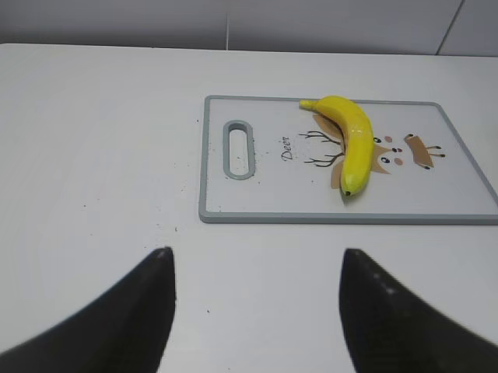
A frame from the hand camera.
Q: Sharing only one half of the picture, left or right, which half would mostly show the plastic banana?
A: right
Q: To push the plastic banana away from the gripper, which side of it should your hand go on, right or left, as seen from the camera?
A: left
